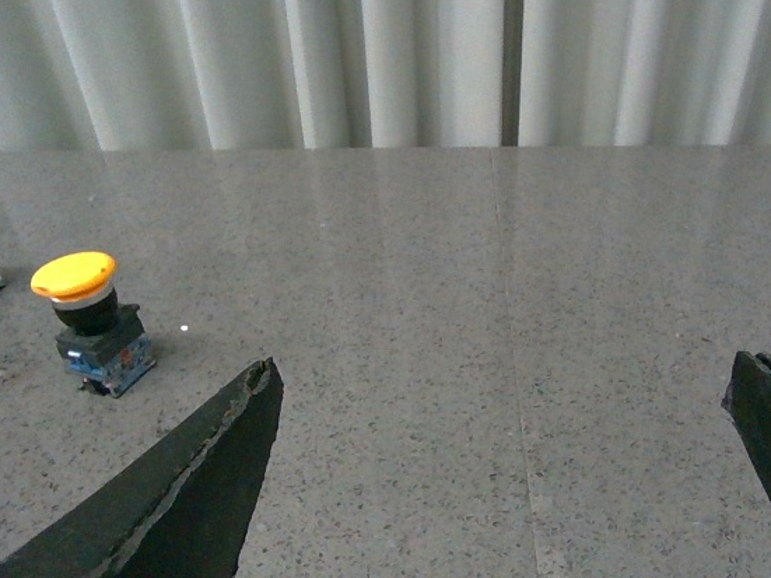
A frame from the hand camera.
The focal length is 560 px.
### how far ahead along the gripper direction is the yellow cap at 77,276
The yellow cap at 77,276 is 16.2cm ahead.

### Give the lateral move that would center the gripper on the yellow cap at 77,276.
19.7cm left, roughly.

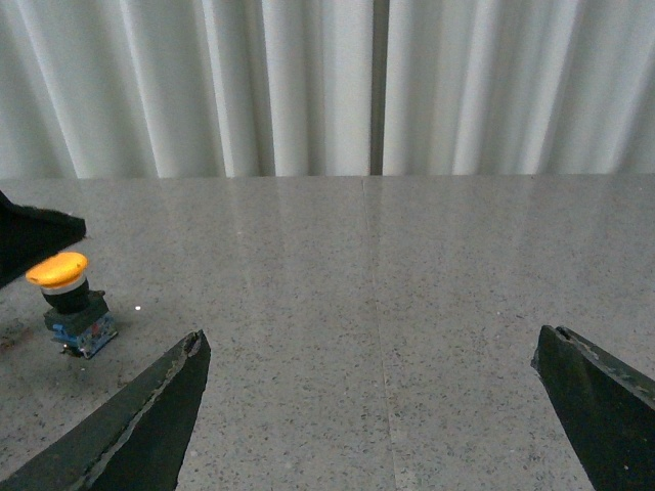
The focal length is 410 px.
### how far ahead along the gripper direction is the yellow cap at 59,270
The yellow cap at 59,270 is 16.2cm ahead.

### Give the lateral move that would center the gripper on the yellow cap at 59,270.
19.7cm left, roughly.

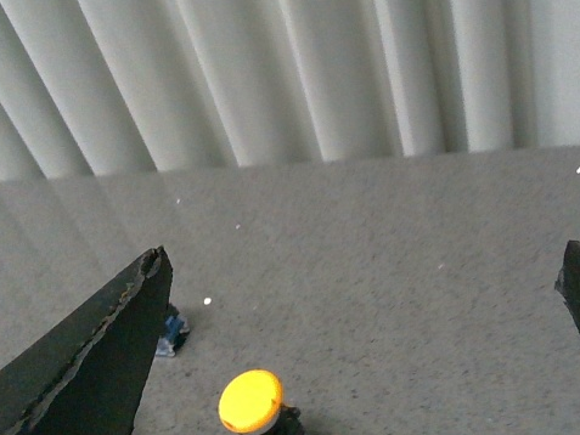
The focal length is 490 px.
### how far ahead along the gripper direction is the yellow cap at 251,401
The yellow cap at 251,401 is 9.5cm ahead.

### Give the lateral move that would center the gripper on the yellow cap at 251,401.
4.4cm left, roughly.

